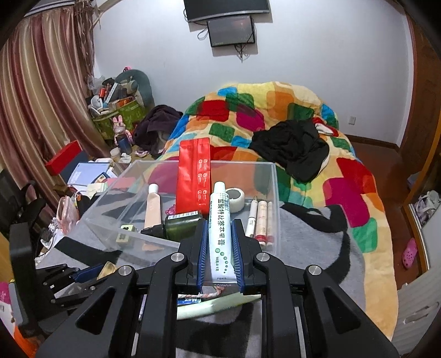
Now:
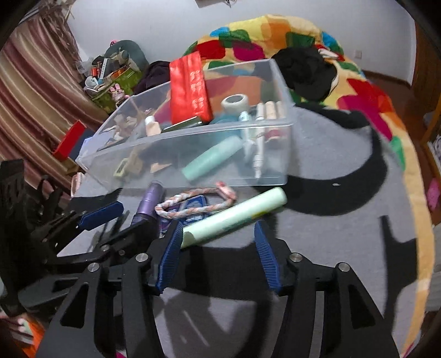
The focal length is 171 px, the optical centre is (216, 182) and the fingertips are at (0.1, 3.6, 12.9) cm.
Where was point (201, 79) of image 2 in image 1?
[207, 170]
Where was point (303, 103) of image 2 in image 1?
[291, 199]
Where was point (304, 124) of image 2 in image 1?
[288, 228]
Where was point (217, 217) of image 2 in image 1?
[210, 303]
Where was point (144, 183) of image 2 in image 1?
[146, 255]
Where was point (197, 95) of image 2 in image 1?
[202, 186]
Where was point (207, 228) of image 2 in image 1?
[200, 310]
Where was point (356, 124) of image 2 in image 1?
[332, 229]
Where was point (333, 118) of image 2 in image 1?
[314, 224]
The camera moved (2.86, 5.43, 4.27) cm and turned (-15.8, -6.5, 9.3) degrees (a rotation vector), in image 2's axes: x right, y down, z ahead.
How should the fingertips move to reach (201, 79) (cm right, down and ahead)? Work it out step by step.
Match in image 1: (207, 170)
Lens distortion: too large to triangulate
Depth ≈ 20.3 cm
Right of the camera ≈ -2.1 cm
Down from the camera ≈ -14.2 cm
From the fingertips = (right, down, depth) − fingertips = (-2.1, -14.2, 20.3) − (0.1, 3.6, 12.9) = (-2.2, -17.8, 7.4) cm
Would closing now pinch that exact spot? no
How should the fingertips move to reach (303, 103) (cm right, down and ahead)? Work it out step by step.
Match in image 1: (291, 199)
Lens distortion: too large to triangulate
Depth ≈ 19.3 cm
Right of the camera ≈ 11.8 cm
Down from the camera ≈ -10.9 cm
From the fingertips = (right, down, depth) − fingertips = (11.8, -10.9, 19.3) − (0.1, 3.6, 12.9) = (11.7, -14.5, 6.4) cm
Would closing now pinch that exact spot? no
